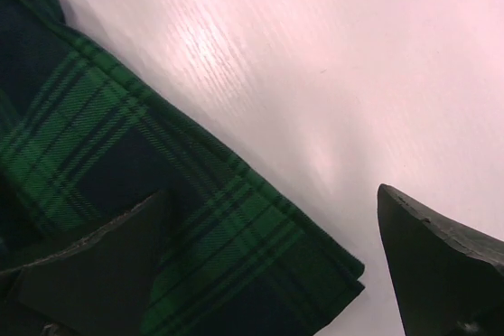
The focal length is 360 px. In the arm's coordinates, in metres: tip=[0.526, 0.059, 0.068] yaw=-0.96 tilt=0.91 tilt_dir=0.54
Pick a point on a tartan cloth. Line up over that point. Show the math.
Tartan cloth: pixel (252, 277)
Spot straight below the gripper: (271, 193)
Gap right in the image ~ -0.009 m
Gap up in the image ~ -0.037 m
Image right, in the arm's axes = (cos(yaw), sin(yaw)) = (cos(-0.96), sin(-0.96)) = (0.574, -0.819)
Image up, in the arm's axes = (-sin(yaw), cos(yaw)) = (0.819, 0.574)
Move = gap right * image right + gap up * image up = -0.009 * (0.574, -0.819) + (-0.037) * (0.819, 0.574) = (-0.035, -0.014) m
Goal = tip + move = (0.526, 0.059) + (-0.035, -0.014) = (0.491, 0.045) m
Length of the move = sqrt((-0.035)**2 + (-0.014)**2) = 0.038 m
Lined up before moving (within 0.02 m)? 0.038 >= 0.02, so no
